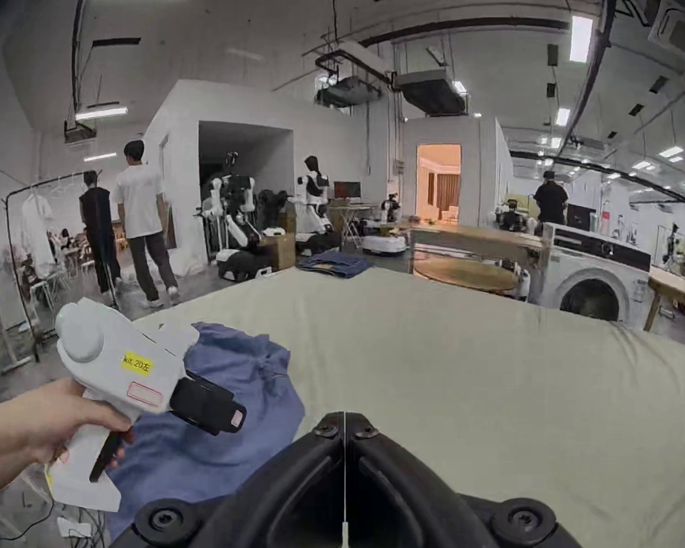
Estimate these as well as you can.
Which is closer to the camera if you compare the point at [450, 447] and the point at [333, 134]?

The point at [450, 447]

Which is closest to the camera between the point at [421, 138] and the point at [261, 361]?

The point at [261, 361]

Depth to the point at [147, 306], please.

2.30m

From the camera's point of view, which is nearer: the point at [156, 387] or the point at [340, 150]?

The point at [156, 387]

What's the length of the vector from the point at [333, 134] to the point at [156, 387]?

6.11m

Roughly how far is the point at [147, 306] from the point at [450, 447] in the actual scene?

3.06m

